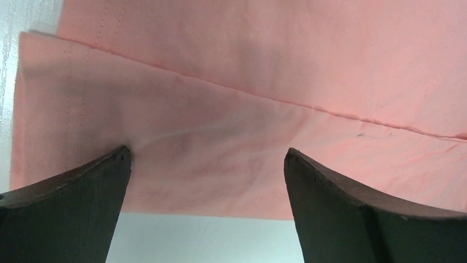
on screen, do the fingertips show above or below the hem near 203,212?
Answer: above
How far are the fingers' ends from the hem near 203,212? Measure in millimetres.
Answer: 70
